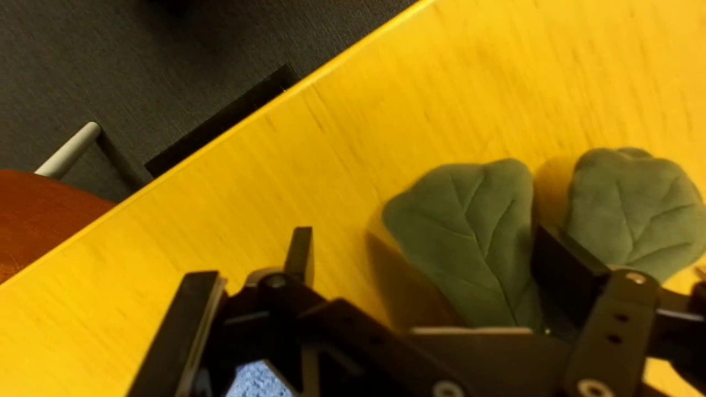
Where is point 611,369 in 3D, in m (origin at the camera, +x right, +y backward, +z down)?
(0.047, -0.073, 0.031)

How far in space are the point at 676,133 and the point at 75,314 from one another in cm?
30.9

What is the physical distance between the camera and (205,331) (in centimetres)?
9.4

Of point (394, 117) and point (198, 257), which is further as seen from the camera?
point (198, 257)

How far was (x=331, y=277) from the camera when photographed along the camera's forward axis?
0.679 ft

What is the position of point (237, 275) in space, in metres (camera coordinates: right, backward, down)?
(-0.059, -0.209, 0.039)

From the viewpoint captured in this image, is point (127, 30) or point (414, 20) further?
point (127, 30)

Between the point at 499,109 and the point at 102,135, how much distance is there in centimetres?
107.3

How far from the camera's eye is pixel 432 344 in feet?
0.30

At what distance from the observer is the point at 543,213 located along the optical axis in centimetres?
18.8

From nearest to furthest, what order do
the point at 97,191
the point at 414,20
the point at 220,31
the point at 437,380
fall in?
the point at 437,380 < the point at 414,20 < the point at 220,31 < the point at 97,191

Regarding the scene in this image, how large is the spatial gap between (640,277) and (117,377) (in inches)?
10.53

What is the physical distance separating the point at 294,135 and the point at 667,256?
0.490 feet

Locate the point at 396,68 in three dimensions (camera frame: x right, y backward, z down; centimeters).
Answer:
(1.8, -16.8, -5.4)

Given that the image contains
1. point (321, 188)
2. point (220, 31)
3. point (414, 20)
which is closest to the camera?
point (414, 20)

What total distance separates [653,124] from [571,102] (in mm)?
37

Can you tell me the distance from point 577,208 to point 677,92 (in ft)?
0.23

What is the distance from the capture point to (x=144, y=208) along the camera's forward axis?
0.647ft

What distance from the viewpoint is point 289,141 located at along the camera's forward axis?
7.14 inches

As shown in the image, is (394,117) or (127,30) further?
(127,30)

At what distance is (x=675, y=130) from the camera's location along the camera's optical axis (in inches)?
6.75

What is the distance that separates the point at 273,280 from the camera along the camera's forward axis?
0.12 meters

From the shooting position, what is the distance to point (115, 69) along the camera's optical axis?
0.94 m
